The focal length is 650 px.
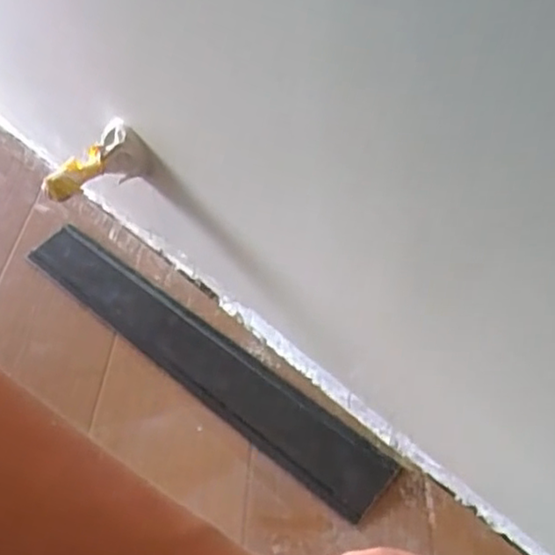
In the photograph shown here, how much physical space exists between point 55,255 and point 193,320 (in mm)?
164

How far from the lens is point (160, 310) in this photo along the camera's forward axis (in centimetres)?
57.9

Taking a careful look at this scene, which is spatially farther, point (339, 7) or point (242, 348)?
point (242, 348)

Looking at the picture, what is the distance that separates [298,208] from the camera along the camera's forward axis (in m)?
0.428

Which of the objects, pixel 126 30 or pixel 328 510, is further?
pixel 328 510

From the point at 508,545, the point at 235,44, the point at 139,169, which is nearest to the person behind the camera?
the point at 235,44

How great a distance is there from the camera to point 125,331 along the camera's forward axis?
1.884ft

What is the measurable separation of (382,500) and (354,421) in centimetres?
6.4

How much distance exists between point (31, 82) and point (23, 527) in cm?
48.3

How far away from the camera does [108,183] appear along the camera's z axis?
62.7 centimetres

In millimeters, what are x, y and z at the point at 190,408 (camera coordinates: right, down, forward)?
(-68, 103, 519)

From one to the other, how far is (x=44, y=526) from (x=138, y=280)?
347 mm

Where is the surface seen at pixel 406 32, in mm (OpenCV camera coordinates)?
(43, -82, 215)

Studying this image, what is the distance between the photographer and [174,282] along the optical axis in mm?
611

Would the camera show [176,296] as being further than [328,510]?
Yes

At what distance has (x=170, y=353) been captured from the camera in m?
0.552

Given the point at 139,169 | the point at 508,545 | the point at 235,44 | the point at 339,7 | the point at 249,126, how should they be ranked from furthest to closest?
the point at 139,169, the point at 508,545, the point at 249,126, the point at 235,44, the point at 339,7

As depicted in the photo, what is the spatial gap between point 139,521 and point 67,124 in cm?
43.5

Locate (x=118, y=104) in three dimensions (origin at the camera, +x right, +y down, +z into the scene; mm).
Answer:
(-123, -133, 502)

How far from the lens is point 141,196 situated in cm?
58.7

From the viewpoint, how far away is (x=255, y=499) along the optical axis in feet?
1.533

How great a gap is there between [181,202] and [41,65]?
0.629ft

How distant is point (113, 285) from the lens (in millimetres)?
603
